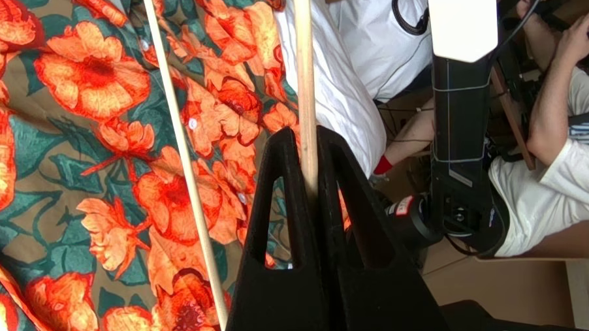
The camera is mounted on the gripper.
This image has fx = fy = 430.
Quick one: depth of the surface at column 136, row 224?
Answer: Roughly 0.378 m.
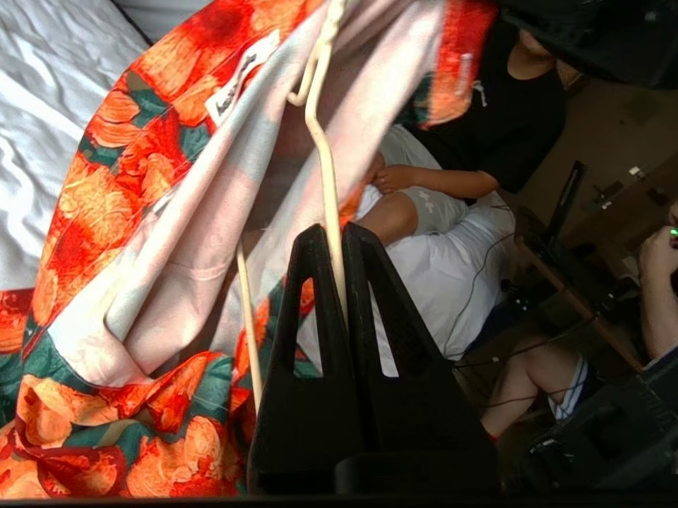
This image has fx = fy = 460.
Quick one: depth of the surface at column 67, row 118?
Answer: Roughly 0.554 m.
